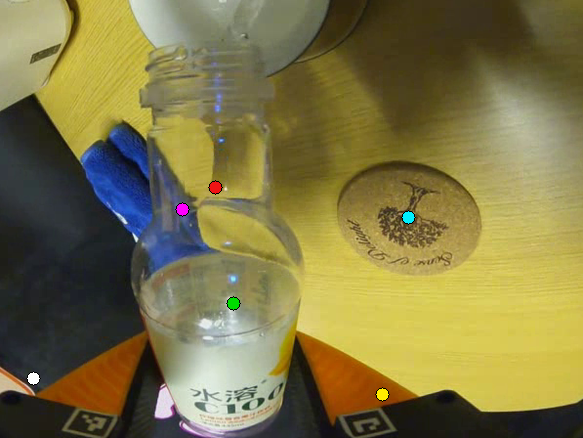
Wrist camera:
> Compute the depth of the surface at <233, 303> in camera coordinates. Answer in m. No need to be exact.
0.09
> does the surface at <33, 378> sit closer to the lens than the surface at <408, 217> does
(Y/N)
N
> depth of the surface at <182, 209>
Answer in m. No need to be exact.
0.08
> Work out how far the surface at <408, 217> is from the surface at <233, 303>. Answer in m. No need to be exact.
0.14
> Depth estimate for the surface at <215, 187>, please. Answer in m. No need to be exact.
0.08
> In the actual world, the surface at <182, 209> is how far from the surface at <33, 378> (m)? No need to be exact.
0.43
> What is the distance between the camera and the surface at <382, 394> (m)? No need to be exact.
0.09
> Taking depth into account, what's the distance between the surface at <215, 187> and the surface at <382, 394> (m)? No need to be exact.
0.09
